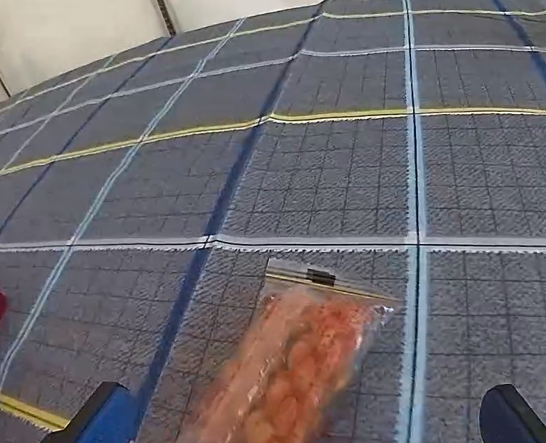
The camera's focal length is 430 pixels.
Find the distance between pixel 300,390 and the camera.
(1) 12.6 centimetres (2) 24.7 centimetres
(1)
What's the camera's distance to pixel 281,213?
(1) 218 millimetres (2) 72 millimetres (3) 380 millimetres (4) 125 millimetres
(1)
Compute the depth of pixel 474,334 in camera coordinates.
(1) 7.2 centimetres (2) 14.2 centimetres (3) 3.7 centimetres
(2)
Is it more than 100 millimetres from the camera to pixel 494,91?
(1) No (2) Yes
(2)
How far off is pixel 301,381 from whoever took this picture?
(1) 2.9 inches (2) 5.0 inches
(2)
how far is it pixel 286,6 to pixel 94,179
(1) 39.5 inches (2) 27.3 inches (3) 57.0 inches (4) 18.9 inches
(4)
